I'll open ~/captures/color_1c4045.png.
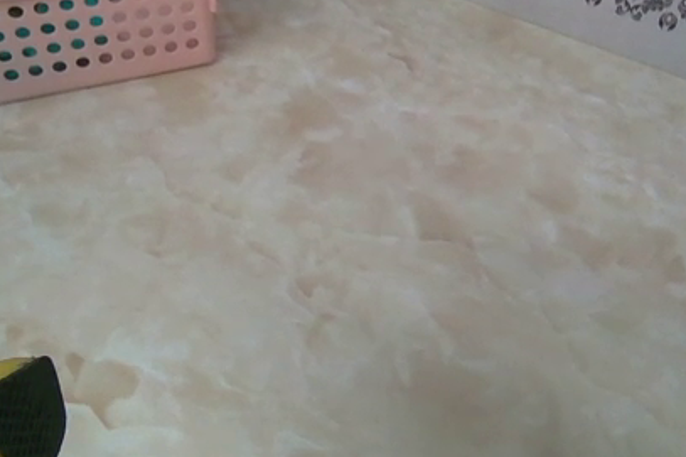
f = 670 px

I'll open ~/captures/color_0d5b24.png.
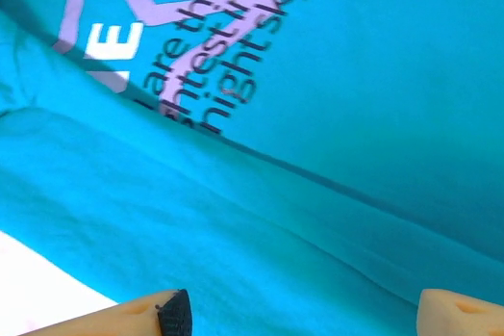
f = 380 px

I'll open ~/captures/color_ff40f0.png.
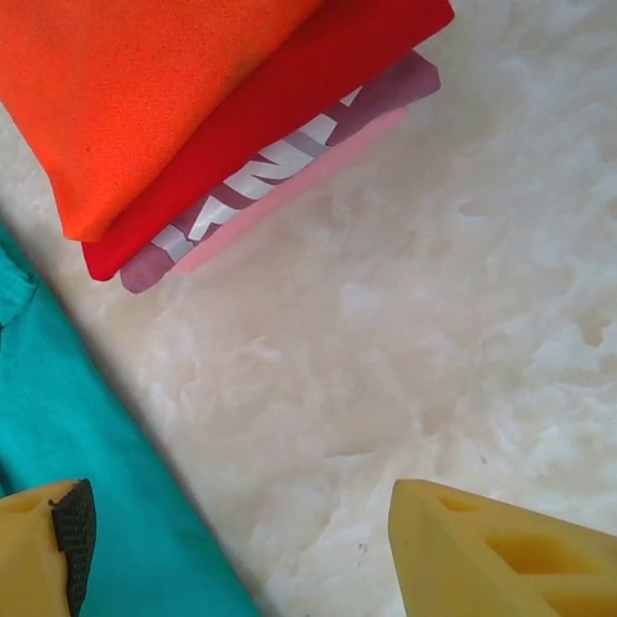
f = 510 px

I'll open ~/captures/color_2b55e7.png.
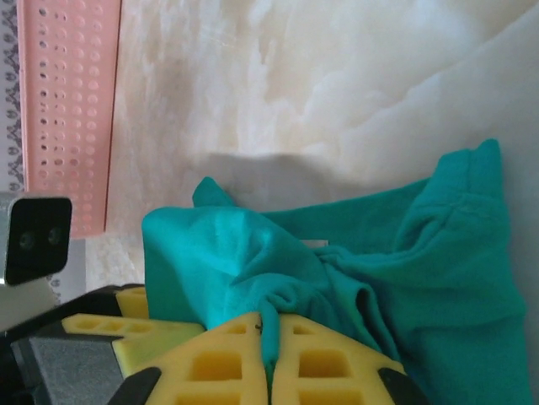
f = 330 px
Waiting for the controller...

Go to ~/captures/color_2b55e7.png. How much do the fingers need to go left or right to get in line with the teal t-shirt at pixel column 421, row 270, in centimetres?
Just about 4 centimetres to the right.
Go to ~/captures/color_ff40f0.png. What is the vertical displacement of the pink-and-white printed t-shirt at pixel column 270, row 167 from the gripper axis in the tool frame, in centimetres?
That's 3 centimetres up, gripper frame.
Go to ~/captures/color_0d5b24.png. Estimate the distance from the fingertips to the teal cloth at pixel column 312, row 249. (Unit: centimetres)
7 centimetres.
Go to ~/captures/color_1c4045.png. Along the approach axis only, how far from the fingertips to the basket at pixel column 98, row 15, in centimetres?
35 centimetres or so.
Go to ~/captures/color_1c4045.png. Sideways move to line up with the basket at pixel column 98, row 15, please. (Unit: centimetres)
18 centimetres to the left, approximately.
